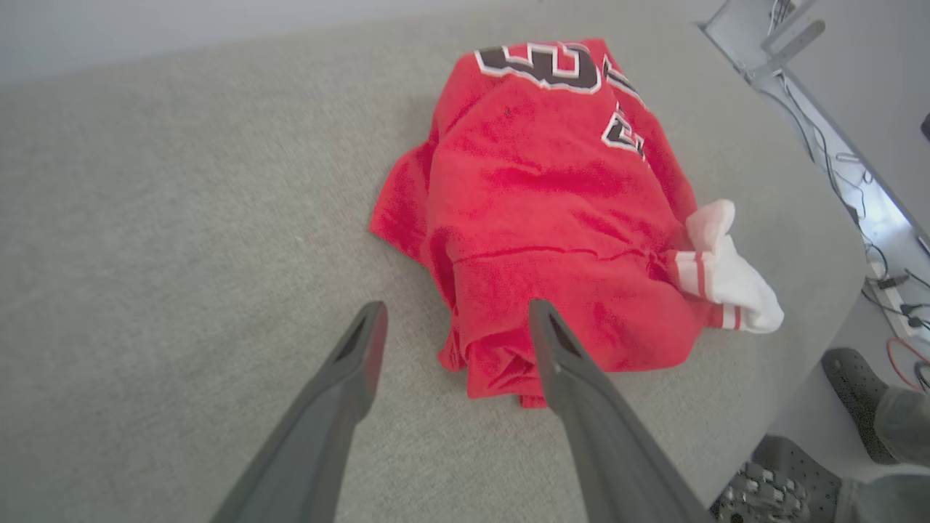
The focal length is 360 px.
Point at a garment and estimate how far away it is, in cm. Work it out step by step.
Position in the image: (538, 204)
Endpoints: (465, 55), (632, 369)
Size in the image = sqrt((632 - 465)^2 + (369 - 55)^2) = 356 px
Physical size: about 21.5 cm
Distance from the camera = focal length * physical size / size in the image = 360 * 21.5 / 356 = 21.7 cm
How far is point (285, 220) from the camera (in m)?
0.218
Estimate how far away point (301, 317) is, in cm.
19.9
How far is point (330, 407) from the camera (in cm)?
7.0
